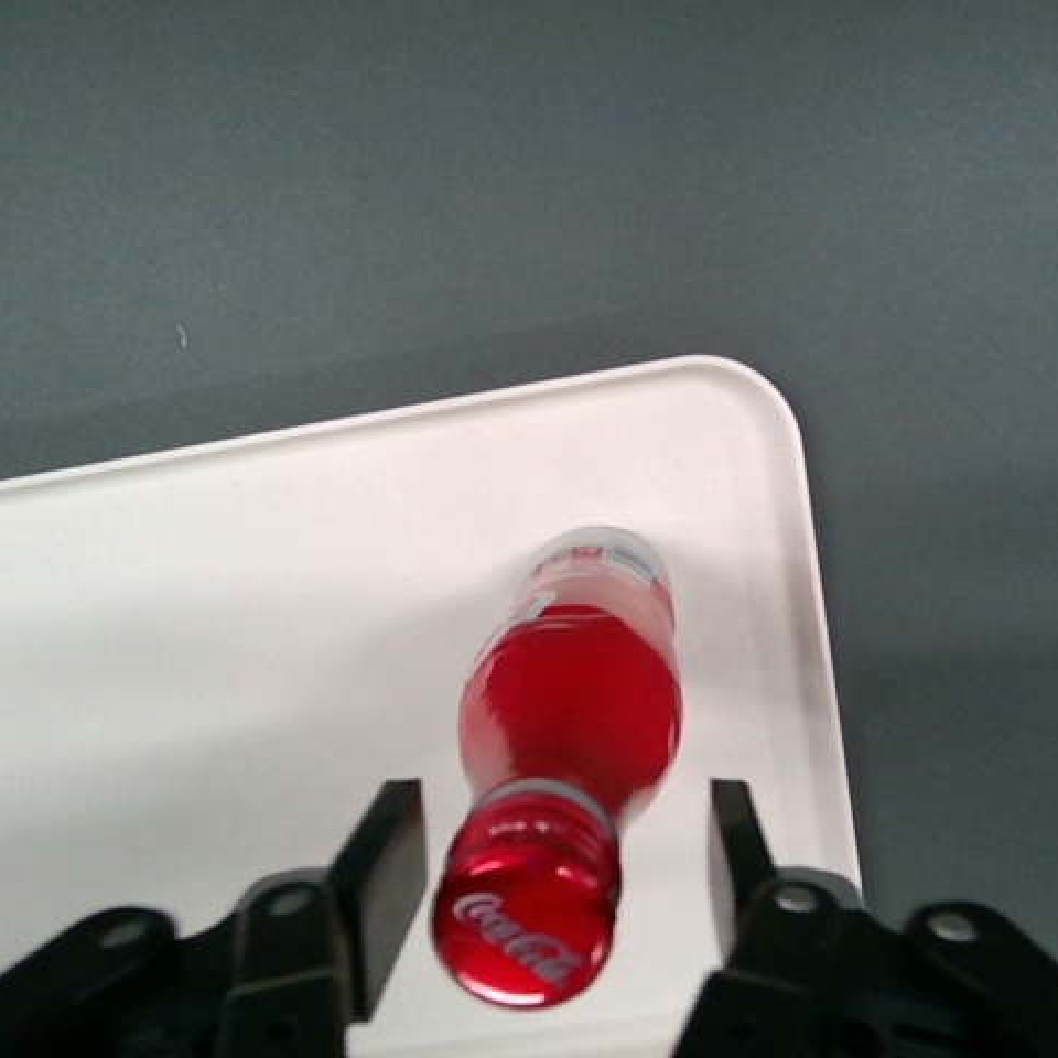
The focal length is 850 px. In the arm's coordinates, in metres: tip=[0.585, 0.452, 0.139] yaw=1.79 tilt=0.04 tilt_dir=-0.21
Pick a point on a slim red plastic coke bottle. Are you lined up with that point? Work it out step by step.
Slim red plastic coke bottle: at (565, 728)
Spot straight below the gripper: (554, 821)
Offset right in the picture ≈ 0.002 m
Offset up in the picture ≈ 0.014 m
Picture right, in the arm's axes = (cos(yaw), sin(yaw)) = (cos(1.79), sin(1.79)) = (-0.217, 0.976)
Picture up, in the arm's axes = (-sin(yaw), cos(yaw)) = (-0.976, -0.217)
Move = offset right * picture right + offset up * picture up = 0.002 * (-0.217, 0.976) + 0.014 * (-0.976, -0.217) = (-0.014, -0.001) m
Target = tip + move = (0.585, 0.452) + (-0.014, -0.001) = (0.571, 0.451) m
Length of the move = sqrt((-0.014)^2 + (-0.001)^2) = 0.014 m
Lined up (within 0.02 m)? 0.014 < 0.02, so yes
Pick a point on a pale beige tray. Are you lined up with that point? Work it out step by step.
Pale beige tray: at (157, 662)
Spot straight below the gripper: (554, 821)
Offset right in the picture ≈ -0.159 m
Offset up in the picture ≈ -0.017 m (measured parallel to the ground, though from here the point appears above the landing spot)
Picture right, in the arm's axes = (cos(yaw), sin(yaw)) = (cos(1.79), sin(1.79)) = (-0.217, 0.976)
Picture up, in the arm's axes = (-sin(yaw), cos(yaw)) = (-0.976, -0.217)
Move = offset right * picture right + offset up * picture up = -0.159 * (-0.217, 0.976) + (-0.017) * (-0.976, -0.217) = (0.051, -0.151) m
Target = tip + move = (0.585, 0.452) + (0.051, -0.151) = (0.636, 0.301) m
Length of the move = sqrt(0.051^2 + (-0.151)^2) = 0.159 m
Lined up (within 0.02 m)? 0.159 >= 0.02, so no
